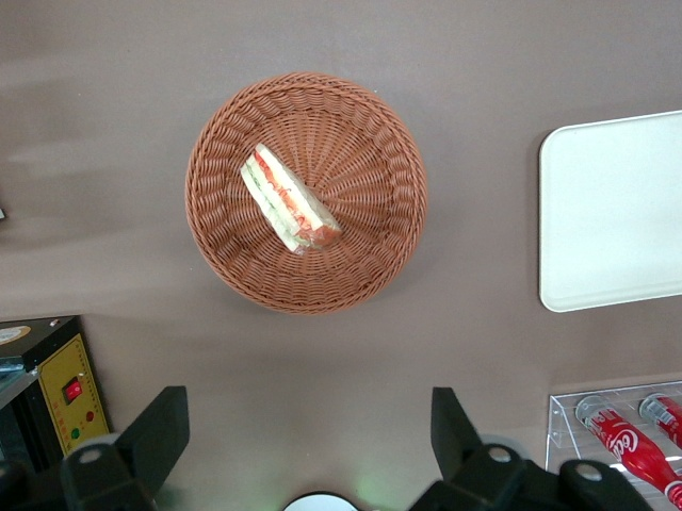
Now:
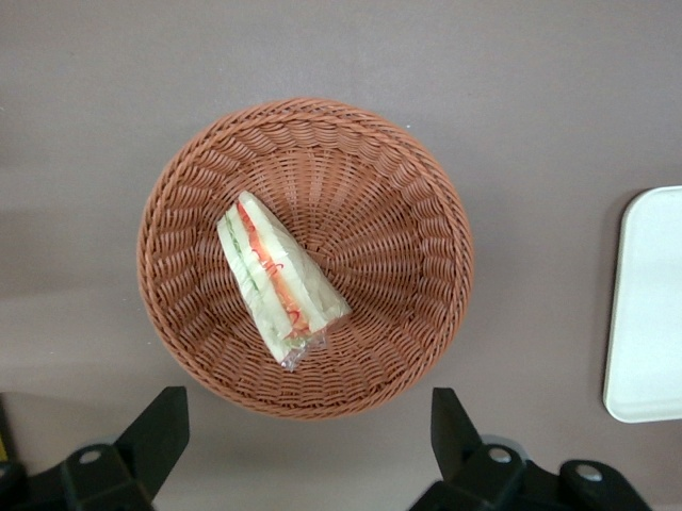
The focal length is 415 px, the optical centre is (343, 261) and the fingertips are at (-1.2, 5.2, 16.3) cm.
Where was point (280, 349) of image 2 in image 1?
[293, 243]
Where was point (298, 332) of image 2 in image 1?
[305, 231]
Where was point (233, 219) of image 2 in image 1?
[252, 164]
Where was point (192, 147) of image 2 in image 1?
[222, 112]
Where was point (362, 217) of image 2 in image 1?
[346, 159]
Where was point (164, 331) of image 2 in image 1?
[206, 250]
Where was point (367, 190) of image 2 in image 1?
[348, 139]
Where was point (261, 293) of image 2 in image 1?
[276, 209]
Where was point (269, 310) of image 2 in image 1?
[282, 218]
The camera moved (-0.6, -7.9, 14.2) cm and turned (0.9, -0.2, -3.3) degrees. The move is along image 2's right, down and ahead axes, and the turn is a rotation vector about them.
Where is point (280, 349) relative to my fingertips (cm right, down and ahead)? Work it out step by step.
In image 1: (293, 243)
Lens distortion: small
Without the rotation = (293, 243) rotated by (-0.9, 0.2, 3.3) degrees = (295, 247)
Disparity in y = 247 - 349 = -102 px
Pixels from centre = 247 - 261 = -14 px
Depth = (focal length × move down - pixels from centre × move ahead) / disparity = (415 × (-7.9) - (-14) × 14.2) / (-102) = (-3278.5 - (-198.8)) / (-102) = -3079.7 / (-102) = 30.2 cm
Right of the camera = (x - centre x) × depth / focal length = (280 - 343) × 30.2 / 415 = -4.6 cm
Down from the camera = (y - centre y) × depth / focal length = (349 - 261) × 30.2 / 415 = 6.4 cm
From the fingertips = (right, down, depth) - fingertips = (-4.6, 6.4, 30.2) - (-1.2, 5.2, 16.3) = (-3.4, 1.2, 13.9) cm
Between the fingers? no
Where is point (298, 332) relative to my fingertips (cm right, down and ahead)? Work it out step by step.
In image 1: (305, 231)
Lens distortion: small
Without the rotation = (305, 231) rotated by (-0.9, 0.2, 3.3) degrees = (308, 235)
Disparity in y = 235 - 332 = -97 px
Pixels from centre = 235 - 261 = -26 px
Depth = (focal length × move down - pixels from centre × move ahead) / disparity = (415 × (-7.9) - (-26) × 14.2) / (-97) = (-3278.5 - (-369.2)) / (-97) = -2909.3 / (-97) = 30.0 cm
Right of the camera = (x - centre x) × depth / focal length = (298 - 343) × 30.0 / 415 = -3.3 cm
Down from the camera = (y - centre y) × depth / focal length = (332 - 261) × 30.0 / 415 = 5.1 cm
From the fingertips = (right, down, depth) - fingertips = (-3.3, 5.1, 30.0) - (-1.2, 5.2, 16.3) = (-2.1, -0.1, 13.7) cm
Between the fingers? no
